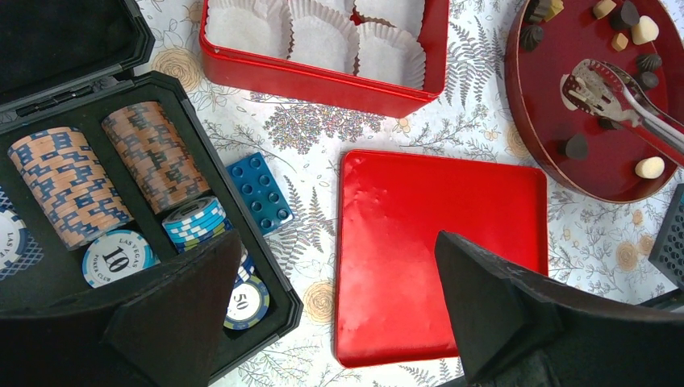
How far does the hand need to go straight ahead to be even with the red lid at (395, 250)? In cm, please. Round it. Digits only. 10
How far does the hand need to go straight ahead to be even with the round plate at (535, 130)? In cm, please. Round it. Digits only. 24
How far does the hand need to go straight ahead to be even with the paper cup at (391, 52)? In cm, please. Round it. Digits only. 25
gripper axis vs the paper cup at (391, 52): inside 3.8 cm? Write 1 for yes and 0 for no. 0
